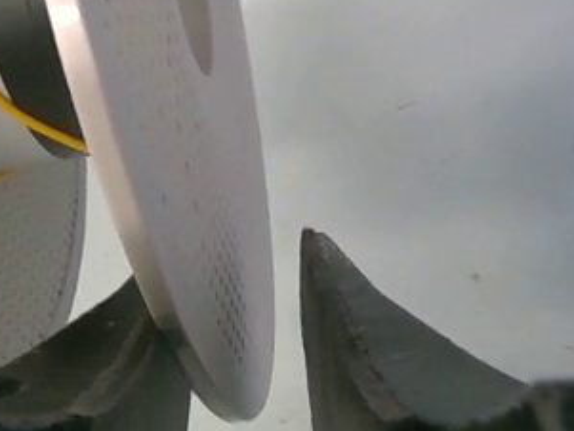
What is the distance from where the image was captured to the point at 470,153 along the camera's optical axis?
0.416 meters

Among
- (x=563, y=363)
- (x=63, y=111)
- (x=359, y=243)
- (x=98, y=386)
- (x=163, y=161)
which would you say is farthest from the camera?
(x=359, y=243)

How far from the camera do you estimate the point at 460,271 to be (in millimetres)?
400

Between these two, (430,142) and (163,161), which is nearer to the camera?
(163,161)

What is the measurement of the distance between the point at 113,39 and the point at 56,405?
4.0 cm

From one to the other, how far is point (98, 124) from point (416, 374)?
0.141 ft

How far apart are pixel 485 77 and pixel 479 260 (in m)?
0.107

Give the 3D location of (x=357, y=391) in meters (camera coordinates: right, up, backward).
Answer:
(0.007, -0.017, -0.074)

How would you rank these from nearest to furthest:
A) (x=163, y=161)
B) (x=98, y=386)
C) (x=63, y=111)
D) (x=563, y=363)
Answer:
(x=98, y=386) → (x=163, y=161) → (x=63, y=111) → (x=563, y=363)

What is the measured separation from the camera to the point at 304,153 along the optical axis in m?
0.429

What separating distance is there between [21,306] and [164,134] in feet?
0.297

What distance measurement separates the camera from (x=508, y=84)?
16.69 inches

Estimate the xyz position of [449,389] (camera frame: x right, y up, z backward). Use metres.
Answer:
(0.016, -0.017, -0.075)

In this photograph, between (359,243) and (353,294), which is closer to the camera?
(353,294)

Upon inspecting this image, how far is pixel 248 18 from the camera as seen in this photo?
0.458 m

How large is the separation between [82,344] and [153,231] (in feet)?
0.051

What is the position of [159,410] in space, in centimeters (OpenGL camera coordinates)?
(-1.6, -2.4, -9.5)

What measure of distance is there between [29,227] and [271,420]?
0.242m

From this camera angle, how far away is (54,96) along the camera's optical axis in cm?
14.1

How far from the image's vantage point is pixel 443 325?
39.4 centimetres

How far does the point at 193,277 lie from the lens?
0.108 meters

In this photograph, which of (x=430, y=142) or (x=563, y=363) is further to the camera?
(x=430, y=142)

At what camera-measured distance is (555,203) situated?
0.403 m
